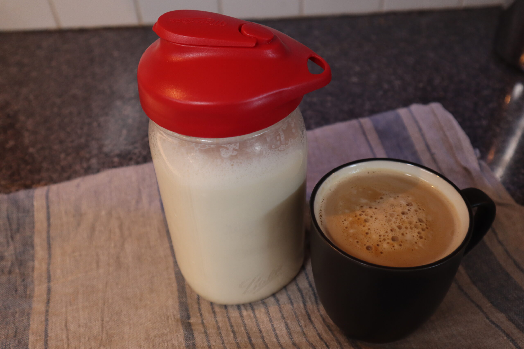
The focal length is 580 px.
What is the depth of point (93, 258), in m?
0.465
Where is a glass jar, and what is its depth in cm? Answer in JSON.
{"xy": [235, 207], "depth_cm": 36.1}
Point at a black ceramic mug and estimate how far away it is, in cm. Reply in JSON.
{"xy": [386, 285], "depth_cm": 33.2}
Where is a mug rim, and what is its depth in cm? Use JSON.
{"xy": [378, 266], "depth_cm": 32.5}
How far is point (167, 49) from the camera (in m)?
0.335
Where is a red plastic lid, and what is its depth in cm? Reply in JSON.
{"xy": [222, 74], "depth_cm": 32.2}
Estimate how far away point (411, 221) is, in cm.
37.2
